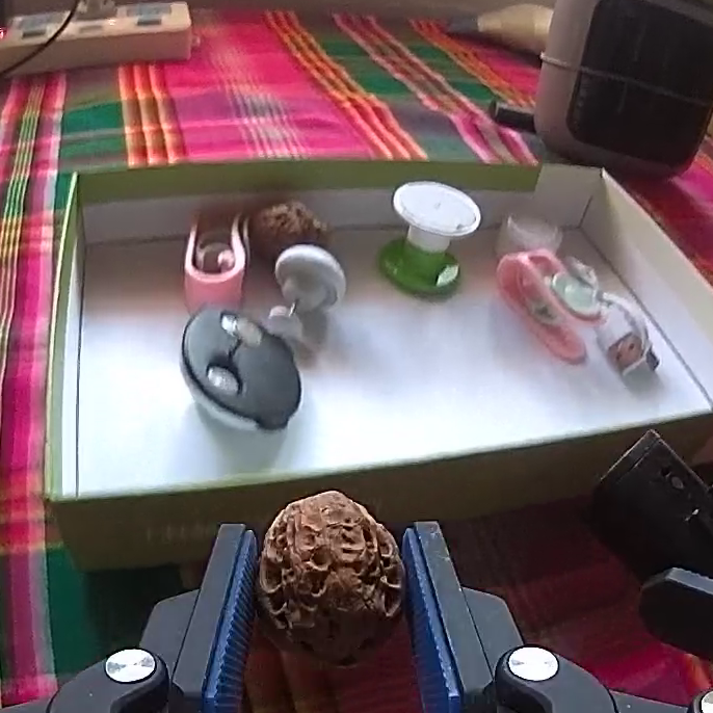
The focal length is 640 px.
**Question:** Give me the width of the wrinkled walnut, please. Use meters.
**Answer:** 0.027 m

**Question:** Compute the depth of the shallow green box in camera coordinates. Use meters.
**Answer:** 0.159 m

